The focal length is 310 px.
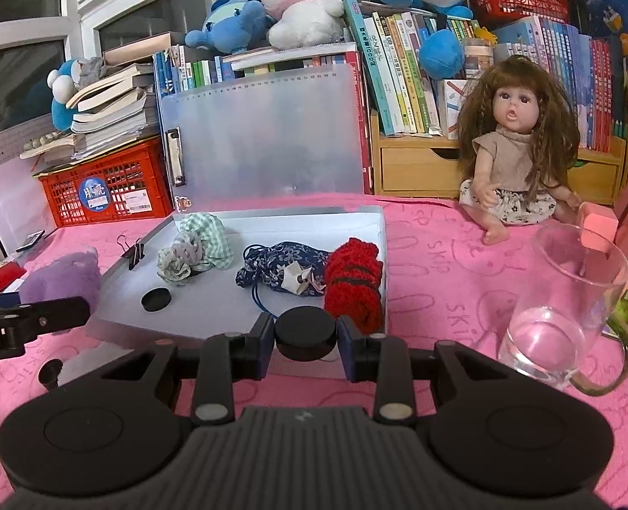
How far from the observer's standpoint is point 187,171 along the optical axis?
481 millimetres

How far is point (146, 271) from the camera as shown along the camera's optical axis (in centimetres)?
35.1

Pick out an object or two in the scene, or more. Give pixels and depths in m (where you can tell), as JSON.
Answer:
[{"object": "doll", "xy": [516, 145], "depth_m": 0.338}, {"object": "binder clip", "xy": [133, 251], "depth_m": 0.347}, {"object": "black puck", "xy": [305, 333], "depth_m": 0.122}, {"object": "blue floral pouch", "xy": [283, 268]}, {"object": "glass mug", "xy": [563, 306]}]

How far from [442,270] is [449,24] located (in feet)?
1.309

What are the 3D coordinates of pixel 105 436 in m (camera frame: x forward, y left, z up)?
(0.042, 0.038, -0.034)

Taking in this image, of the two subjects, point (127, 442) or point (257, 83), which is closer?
point (127, 442)

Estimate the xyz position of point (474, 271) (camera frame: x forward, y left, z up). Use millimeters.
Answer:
(297, -166, -18)

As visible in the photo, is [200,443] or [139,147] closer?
[200,443]

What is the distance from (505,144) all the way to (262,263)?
0.342 meters

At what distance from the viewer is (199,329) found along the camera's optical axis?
0.869ft

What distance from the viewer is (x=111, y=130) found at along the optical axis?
457mm

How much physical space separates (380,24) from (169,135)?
395mm

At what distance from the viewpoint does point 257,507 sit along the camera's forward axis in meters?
0.034

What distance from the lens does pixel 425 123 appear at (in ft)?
1.581

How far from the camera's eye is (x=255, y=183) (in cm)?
49.3

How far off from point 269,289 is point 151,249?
0.625ft

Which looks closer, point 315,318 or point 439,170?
point 315,318

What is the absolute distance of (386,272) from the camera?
27.6 cm
